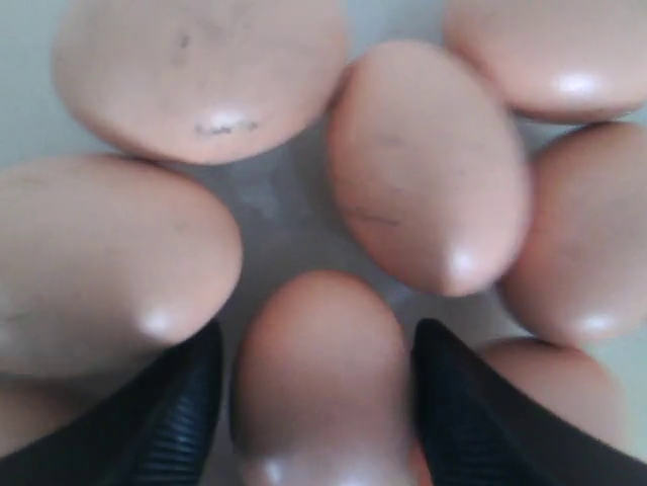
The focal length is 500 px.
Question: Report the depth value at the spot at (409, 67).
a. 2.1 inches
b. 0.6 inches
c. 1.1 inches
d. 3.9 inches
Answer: d.

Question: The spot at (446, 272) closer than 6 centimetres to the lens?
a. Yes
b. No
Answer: b.

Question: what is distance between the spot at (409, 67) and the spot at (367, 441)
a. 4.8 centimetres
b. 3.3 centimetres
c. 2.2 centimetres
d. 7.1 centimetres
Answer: d.

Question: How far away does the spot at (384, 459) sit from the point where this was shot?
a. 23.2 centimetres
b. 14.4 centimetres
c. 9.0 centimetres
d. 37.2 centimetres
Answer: c.

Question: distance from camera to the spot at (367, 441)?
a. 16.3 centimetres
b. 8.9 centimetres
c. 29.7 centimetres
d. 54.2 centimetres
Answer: b.

